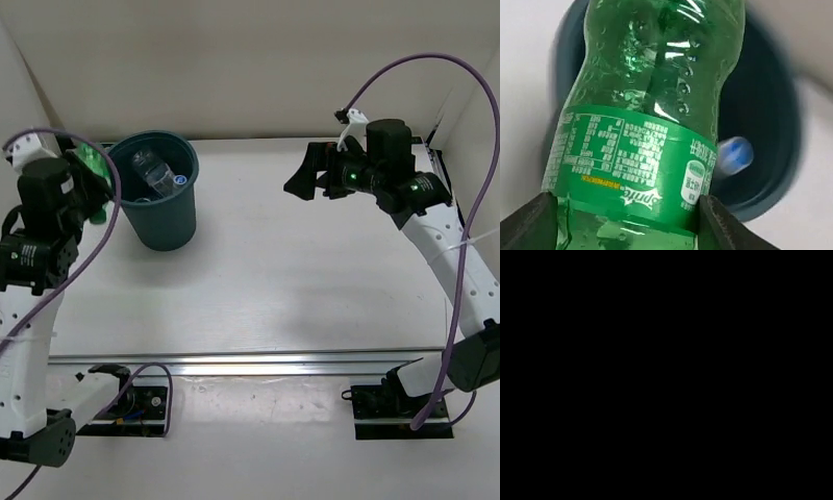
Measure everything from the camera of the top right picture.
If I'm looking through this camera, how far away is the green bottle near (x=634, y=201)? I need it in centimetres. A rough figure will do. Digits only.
13
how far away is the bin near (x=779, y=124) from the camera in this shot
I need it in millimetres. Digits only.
402
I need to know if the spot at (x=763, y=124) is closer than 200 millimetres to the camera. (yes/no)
No
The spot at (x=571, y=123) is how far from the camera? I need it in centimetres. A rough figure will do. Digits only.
15
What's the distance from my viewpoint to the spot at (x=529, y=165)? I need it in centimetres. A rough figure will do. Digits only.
51
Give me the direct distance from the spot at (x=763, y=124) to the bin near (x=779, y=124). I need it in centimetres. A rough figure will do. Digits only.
2
